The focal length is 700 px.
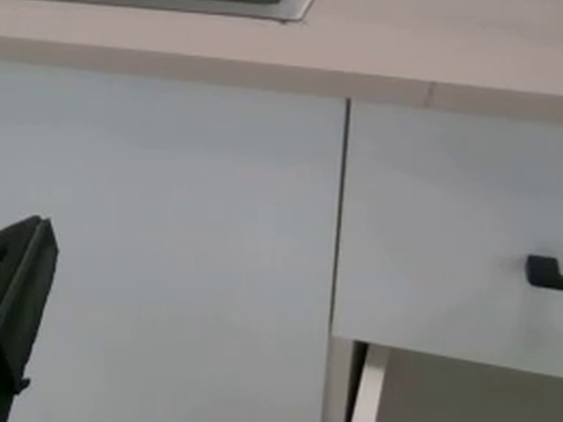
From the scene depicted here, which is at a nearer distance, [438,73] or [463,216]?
[438,73]

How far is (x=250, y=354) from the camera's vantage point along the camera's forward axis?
599 mm

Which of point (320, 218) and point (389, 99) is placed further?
point (320, 218)

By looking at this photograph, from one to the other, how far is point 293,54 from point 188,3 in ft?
0.393

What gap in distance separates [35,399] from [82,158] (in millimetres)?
318

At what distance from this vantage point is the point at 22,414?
2.407ft

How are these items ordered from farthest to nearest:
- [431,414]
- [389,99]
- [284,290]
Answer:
[431,414] → [284,290] → [389,99]

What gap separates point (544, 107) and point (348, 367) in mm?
277

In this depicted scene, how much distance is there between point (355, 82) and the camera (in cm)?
43.1

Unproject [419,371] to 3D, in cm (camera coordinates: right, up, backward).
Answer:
(14.8, -17.5, -74.5)

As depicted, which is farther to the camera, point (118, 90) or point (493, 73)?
point (118, 90)

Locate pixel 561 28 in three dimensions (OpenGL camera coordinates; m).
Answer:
(0.192, 0.123, -0.499)

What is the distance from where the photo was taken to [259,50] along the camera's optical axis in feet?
1.500

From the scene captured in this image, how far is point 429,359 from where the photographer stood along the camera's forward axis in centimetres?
75.7

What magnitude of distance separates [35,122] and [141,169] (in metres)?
0.085

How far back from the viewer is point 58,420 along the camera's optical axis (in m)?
0.724

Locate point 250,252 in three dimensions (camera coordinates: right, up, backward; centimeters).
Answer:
(-2.5, -3.3, -54.0)

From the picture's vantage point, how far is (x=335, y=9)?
53.0cm

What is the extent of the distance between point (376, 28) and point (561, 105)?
143mm

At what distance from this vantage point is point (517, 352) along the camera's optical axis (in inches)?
20.96

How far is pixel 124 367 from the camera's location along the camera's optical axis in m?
0.651

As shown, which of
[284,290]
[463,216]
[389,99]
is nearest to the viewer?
[389,99]

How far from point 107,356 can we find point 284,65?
1.146 ft
